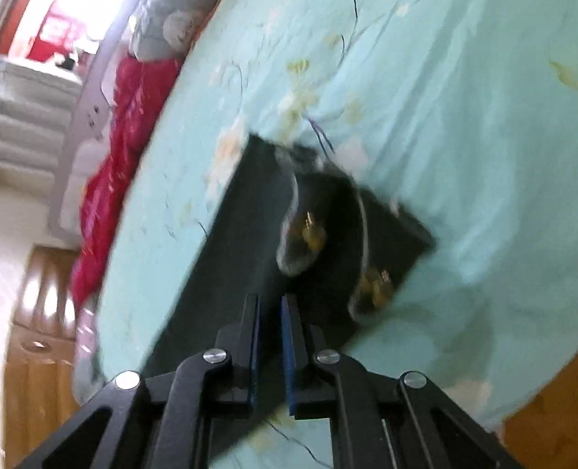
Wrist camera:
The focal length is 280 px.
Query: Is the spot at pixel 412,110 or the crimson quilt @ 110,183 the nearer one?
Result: The spot at pixel 412,110.
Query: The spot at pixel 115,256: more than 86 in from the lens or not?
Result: No.
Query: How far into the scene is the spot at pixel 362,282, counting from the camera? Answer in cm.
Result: 11.3 cm.
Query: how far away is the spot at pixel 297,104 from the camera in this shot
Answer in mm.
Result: 193 mm.
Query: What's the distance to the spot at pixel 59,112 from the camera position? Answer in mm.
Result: 1551 mm.
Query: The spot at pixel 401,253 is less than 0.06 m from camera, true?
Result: No.
